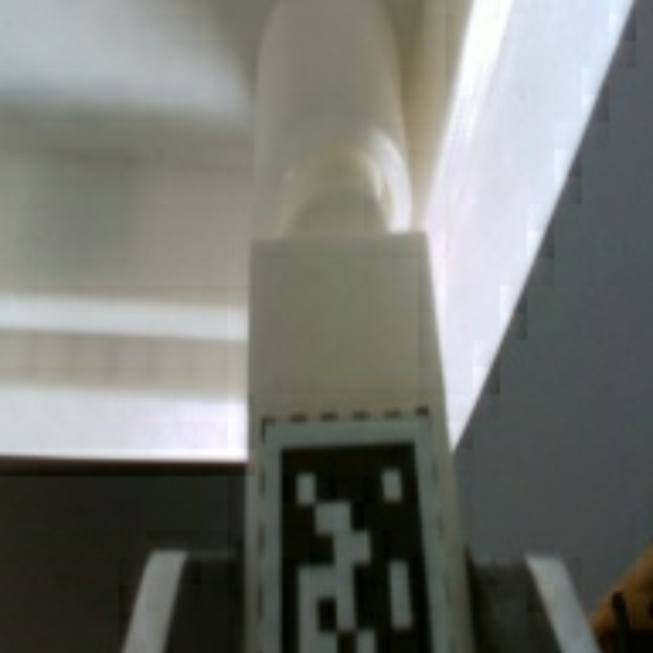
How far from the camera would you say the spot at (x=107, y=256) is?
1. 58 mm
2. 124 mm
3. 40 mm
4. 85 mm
2
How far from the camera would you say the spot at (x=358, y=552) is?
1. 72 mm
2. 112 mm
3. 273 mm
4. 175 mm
1
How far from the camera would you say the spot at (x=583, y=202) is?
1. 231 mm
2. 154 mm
2
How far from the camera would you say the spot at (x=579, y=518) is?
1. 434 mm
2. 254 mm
2
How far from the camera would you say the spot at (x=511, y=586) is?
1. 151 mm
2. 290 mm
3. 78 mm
3
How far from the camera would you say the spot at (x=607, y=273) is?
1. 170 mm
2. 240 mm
1
